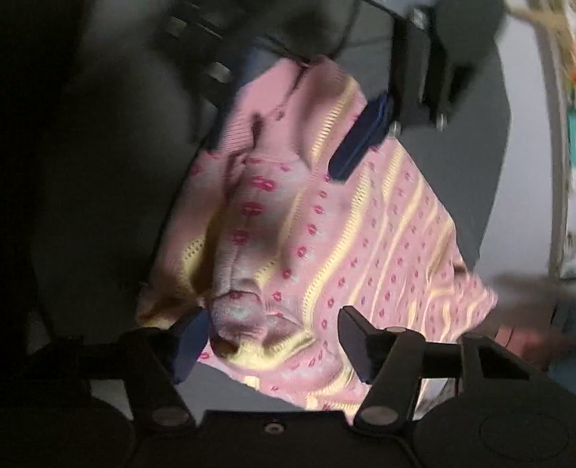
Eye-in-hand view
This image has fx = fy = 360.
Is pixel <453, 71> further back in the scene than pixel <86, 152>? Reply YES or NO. YES.
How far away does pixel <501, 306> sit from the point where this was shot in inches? Estimated at 55.9 inches.
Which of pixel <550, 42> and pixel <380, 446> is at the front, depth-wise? Pixel <380, 446>, it seems.
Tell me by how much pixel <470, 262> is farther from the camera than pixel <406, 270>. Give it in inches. It's 7.0 inches farther away.
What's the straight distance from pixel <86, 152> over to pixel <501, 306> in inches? Just about 67.5 inches.
